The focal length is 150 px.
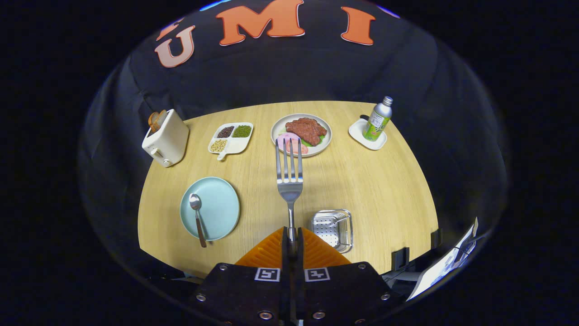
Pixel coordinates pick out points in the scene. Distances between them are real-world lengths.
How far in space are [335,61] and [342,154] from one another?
484mm

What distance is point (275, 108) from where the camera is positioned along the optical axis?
637 millimetres

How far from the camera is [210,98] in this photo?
64.0 centimetres

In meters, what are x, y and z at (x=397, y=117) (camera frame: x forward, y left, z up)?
(0.724, -0.663, 0.373)

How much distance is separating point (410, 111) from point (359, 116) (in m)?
0.50

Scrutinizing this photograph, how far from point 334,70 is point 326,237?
73.8 centimetres

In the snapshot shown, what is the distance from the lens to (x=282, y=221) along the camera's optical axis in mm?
370

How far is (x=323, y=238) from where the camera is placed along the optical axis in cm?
32.9

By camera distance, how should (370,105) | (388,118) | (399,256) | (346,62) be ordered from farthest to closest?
(370,105)
(346,62)
(388,118)
(399,256)

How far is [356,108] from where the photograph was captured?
0.59 metres

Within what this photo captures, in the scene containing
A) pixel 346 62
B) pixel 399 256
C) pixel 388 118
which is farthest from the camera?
pixel 346 62

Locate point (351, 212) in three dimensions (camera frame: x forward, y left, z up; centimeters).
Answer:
(36.9, -15.9, -13.5)

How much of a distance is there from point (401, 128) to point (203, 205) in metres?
1.20

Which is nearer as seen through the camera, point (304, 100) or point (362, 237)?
point (362, 237)

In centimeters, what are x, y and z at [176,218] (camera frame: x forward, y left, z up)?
(36.9, 40.7, -19.6)

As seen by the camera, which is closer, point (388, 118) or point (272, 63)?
point (388, 118)

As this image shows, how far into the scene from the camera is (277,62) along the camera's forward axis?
482mm

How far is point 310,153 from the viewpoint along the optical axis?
0.45 m

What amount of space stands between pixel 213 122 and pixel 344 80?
676mm

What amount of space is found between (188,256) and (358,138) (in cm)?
74.3

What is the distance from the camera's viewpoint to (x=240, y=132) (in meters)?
0.54

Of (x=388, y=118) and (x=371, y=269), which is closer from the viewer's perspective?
(x=371, y=269)

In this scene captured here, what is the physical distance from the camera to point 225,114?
0.65 meters
